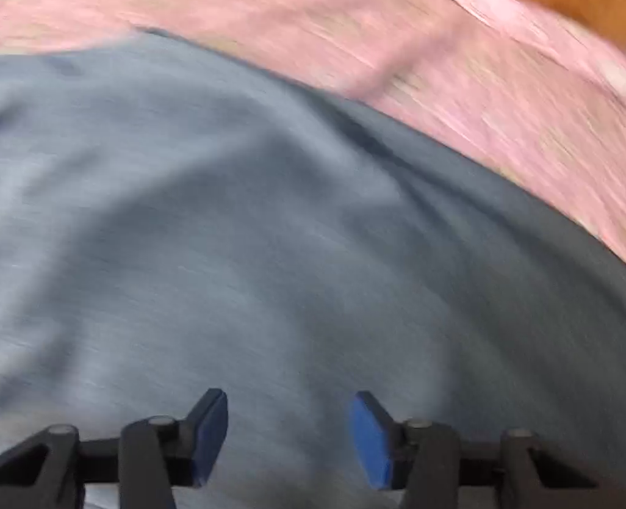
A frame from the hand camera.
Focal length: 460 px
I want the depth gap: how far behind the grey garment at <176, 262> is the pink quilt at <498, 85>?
The additional distance from the camera to the pink quilt at <498, 85>, beyond the grey garment at <176, 262>, is 8.2 inches.

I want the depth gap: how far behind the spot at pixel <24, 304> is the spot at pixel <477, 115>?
The additional distance from the camera to the spot at pixel <477, 115>, beyond the spot at pixel <24, 304>, is 7.7 inches.

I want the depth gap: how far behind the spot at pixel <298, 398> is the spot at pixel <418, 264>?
The additional distance from the camera to the spot at pixel <418, 264>, beyond the spot at pixel <298, 398>, is 2.1 inches.

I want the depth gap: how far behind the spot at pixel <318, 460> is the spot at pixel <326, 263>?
The additional distance from the camera to the spot at pixel <326, 263>, beyond the spot at pixel <318, 460>, is 2.1 inches.

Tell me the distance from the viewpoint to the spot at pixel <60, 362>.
From where the picture was taken, the spot at pixel <60, 362> is about 6.7 inches away.

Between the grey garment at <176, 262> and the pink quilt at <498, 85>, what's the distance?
Taking depth into account, the grey garment at <176, 262> and the pink quilt at <498, 85> are 14.8 inches apart.

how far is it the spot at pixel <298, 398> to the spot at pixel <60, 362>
The 3D distance between the spot at pixel <298, 398> and the spot at pixel <60, 362> comes to 4.2 inches.

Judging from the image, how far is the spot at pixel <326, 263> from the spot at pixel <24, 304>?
The distance of the spot at pixel <326, 263> from the spot at pixel <24, 304> is about 5.9 inches.

